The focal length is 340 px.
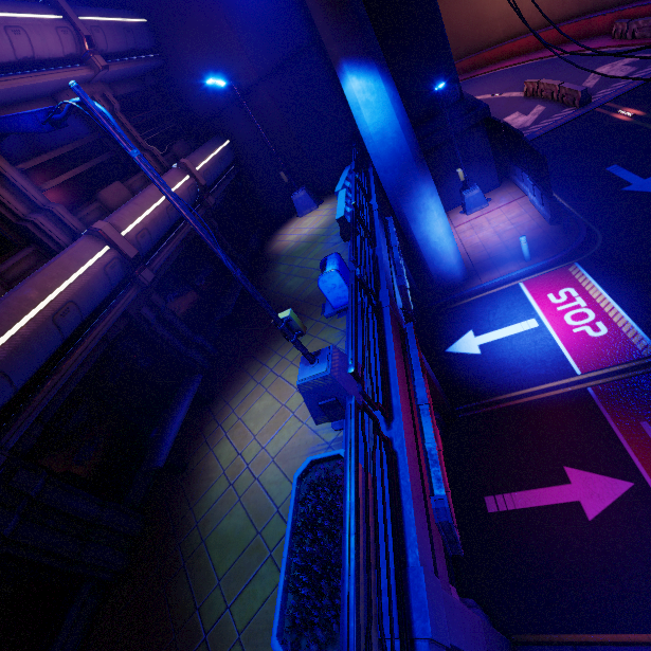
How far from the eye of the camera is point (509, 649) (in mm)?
5965

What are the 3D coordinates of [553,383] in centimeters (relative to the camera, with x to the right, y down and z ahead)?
(622, 159, 923)

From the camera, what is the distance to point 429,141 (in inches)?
617

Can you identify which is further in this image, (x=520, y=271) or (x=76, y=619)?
(x=520, y=271)

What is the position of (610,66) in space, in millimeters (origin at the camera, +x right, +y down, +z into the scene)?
(17160, -15628, 20244)

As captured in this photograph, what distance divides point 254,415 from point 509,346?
8.15 m

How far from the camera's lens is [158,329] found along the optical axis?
9.29 m

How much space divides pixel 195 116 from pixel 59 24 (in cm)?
623

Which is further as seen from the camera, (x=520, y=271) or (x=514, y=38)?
(x=514, y=38)

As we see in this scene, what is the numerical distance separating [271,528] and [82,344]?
5.19 metres

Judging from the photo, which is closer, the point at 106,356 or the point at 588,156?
the point at 106,356

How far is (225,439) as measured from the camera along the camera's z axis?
7.63 metres

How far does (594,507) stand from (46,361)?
11238mm

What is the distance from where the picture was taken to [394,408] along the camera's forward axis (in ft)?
17.7

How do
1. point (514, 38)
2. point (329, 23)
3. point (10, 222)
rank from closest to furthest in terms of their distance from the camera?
point (10, 222) → point (329, 23) → point (514, 38)

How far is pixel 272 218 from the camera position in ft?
58.0

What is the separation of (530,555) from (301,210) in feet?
47.8

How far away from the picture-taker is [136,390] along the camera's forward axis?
28.2 ft

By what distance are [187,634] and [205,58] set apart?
57.7 ft

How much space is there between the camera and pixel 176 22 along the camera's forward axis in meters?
12.8

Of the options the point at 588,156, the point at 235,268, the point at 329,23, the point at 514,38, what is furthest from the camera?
the point at 514,38

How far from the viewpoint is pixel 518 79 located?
2678 cm

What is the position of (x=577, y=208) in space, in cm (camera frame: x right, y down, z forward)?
(1002, -468, 1340)
